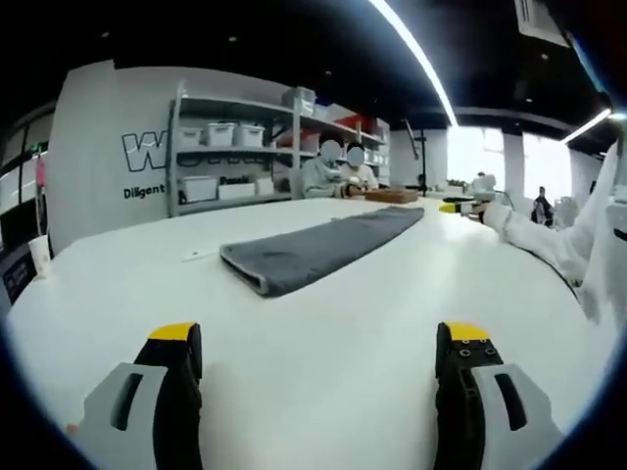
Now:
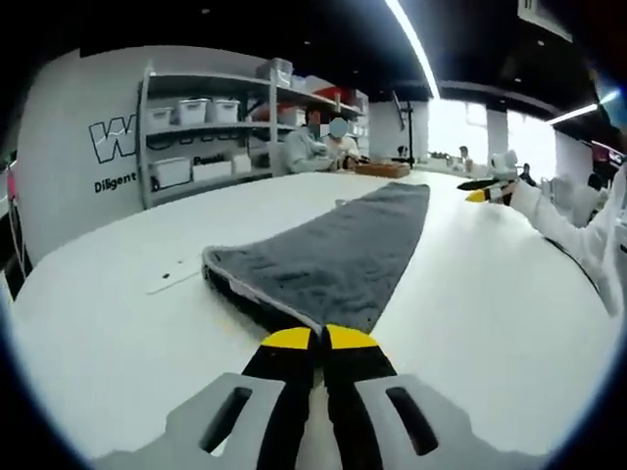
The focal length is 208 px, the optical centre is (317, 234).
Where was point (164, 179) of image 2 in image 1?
[191, 194]
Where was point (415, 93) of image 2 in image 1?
[434, 121]
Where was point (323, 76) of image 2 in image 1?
[346, 105]
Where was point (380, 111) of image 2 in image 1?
[401, 139]
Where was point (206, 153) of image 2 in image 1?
[231, 174]
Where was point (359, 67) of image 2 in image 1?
[378, 95]
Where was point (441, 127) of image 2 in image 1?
[460, 155]
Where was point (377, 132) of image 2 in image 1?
[398, 161]
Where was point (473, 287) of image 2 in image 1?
[404, 272]
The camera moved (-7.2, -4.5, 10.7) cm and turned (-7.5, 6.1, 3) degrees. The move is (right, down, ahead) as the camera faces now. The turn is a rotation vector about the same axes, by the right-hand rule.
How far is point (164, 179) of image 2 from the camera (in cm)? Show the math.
In image 1: (191, 194)
Lens distortion: too large to triangulate
Depth ≈ 155.0 cm
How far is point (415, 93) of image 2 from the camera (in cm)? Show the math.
In image 1: (434, 121)
Lens distortion: too large to triangulate
Depth ≈ 456.7 cm
